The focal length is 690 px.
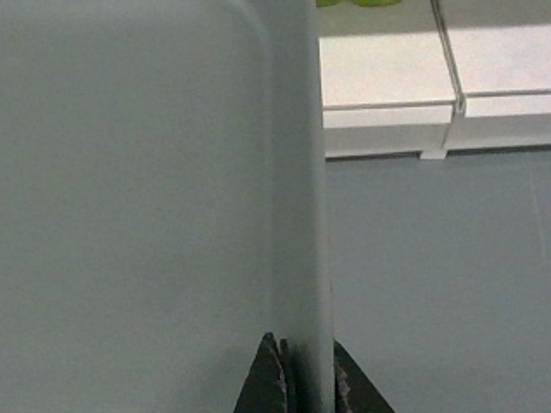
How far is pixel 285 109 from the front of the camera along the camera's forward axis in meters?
0.14

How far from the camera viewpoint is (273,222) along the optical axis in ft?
0.40

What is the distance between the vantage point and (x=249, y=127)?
129 mm

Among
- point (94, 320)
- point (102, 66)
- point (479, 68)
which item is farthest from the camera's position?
point (479, 68)

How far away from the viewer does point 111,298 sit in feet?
0.36

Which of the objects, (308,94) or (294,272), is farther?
(308,94)

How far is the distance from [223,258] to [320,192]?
20 millimetres

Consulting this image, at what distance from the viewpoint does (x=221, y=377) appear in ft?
0.36

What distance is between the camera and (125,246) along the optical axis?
0.11 meters

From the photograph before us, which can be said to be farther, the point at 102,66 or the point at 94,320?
the point at 102,66

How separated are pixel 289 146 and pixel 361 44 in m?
0.95

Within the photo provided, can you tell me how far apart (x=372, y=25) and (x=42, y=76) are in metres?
0.99

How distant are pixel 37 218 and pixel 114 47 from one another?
3.9 cm

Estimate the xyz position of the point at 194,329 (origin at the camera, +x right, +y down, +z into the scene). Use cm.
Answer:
(-1.3, 1.9, 10.7)

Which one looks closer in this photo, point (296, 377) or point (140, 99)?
point (296, 377)

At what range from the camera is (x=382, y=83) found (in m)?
1.00

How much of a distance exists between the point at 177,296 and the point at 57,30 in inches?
2.48

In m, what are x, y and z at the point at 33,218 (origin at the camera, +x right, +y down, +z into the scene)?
(-0.042, 0.002, 0.116)

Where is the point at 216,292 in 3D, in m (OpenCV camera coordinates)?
(-0.010, 0.014, 0.111)

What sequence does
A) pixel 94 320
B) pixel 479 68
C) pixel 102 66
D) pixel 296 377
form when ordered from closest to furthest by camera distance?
pixel 296 377
pixel 94 320
pixel 102 66
pixel 479 68

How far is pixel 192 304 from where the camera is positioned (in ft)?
0.36

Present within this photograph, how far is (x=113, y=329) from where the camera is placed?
0.11 meters

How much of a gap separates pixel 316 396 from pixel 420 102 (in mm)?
936
